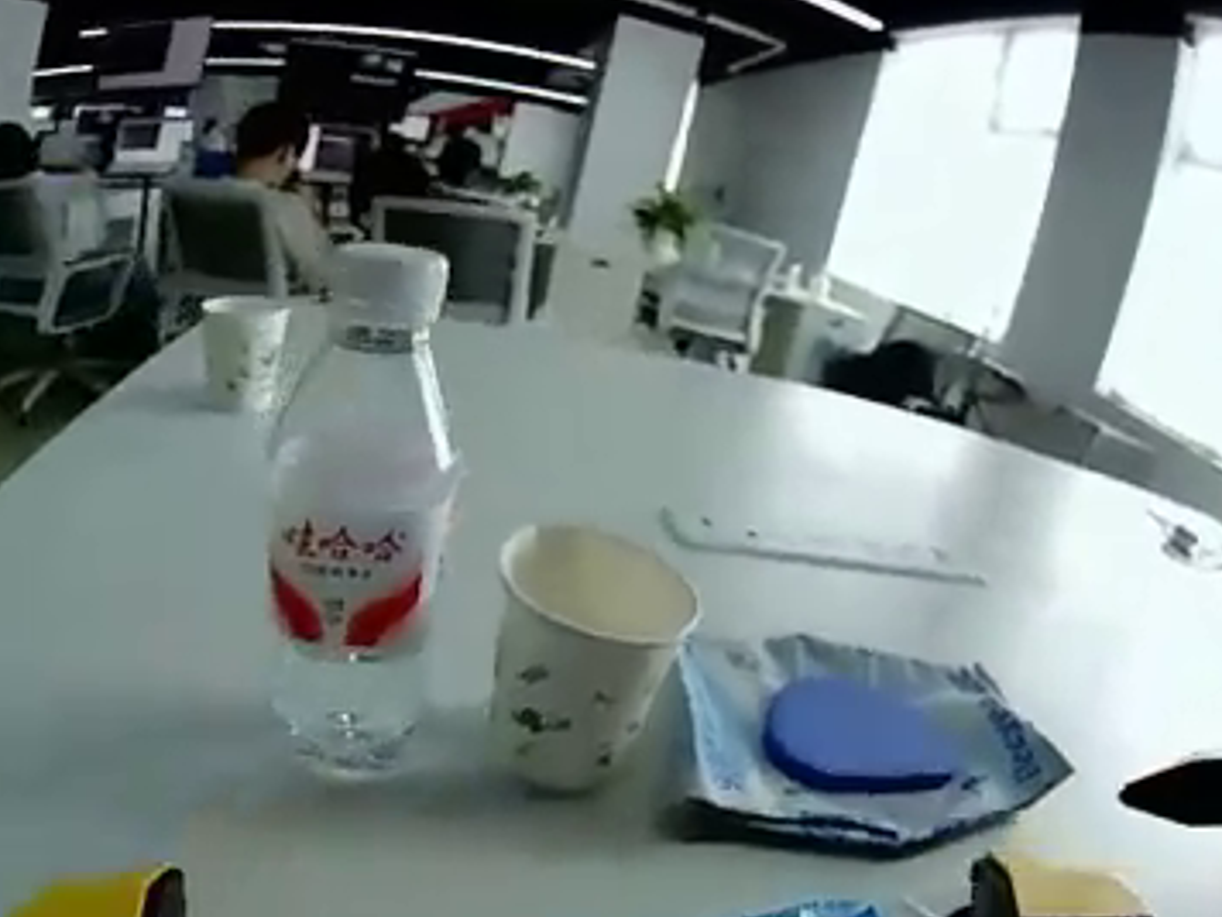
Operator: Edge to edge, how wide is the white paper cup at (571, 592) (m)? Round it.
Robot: 0.06 m or so.
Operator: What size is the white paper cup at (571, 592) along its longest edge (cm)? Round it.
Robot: 9 cm or so.
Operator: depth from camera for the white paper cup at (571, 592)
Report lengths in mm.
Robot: The camera is 271 mm from the white paper cup at (571, 592).
